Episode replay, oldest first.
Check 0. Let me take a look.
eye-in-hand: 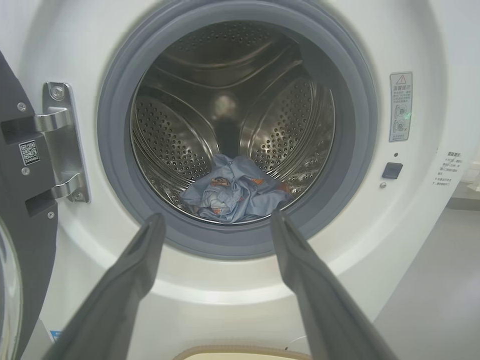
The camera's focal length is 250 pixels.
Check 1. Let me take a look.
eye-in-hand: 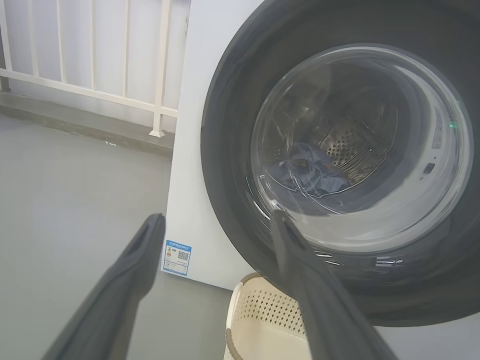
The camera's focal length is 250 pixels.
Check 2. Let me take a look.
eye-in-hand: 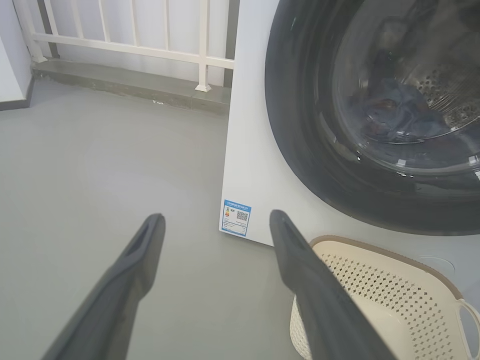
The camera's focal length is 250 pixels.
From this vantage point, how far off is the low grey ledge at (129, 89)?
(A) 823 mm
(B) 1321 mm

B

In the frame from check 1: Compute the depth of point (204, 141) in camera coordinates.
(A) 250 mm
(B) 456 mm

B

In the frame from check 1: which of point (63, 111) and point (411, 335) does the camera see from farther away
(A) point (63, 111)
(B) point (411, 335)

A

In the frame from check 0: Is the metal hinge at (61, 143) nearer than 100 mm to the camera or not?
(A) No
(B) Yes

A

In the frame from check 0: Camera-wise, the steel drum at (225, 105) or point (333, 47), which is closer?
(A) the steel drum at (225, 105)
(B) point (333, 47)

B

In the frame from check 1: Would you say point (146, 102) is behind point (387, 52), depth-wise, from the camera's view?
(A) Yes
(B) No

A

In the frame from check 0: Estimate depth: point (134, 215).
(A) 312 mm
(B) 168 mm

A

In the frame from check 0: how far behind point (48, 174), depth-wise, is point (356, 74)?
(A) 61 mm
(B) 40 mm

B

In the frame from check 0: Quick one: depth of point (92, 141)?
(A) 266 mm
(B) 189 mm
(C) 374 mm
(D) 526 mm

A

